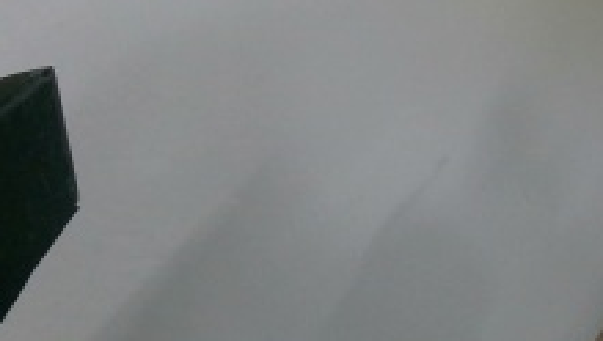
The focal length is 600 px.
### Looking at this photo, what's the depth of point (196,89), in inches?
5.8

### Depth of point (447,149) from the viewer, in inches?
5.4

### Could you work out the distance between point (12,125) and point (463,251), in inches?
3.6

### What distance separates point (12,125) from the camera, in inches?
3.0

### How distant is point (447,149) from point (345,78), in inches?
1.2

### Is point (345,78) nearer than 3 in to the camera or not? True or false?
false

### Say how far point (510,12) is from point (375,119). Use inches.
1.9

